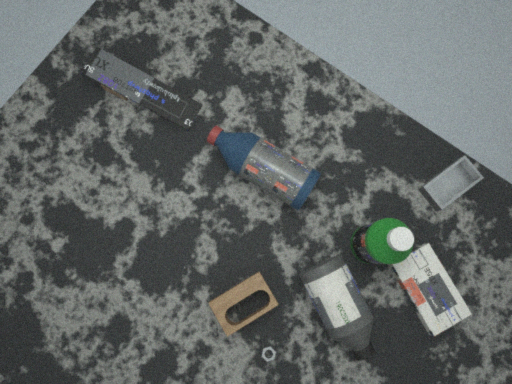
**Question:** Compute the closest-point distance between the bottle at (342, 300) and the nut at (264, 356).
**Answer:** 84 mm

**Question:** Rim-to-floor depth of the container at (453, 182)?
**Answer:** 18 mm

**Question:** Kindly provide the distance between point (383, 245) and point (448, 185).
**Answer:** 215 mm

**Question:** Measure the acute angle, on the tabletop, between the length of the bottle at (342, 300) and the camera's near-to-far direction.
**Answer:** 27 degrees

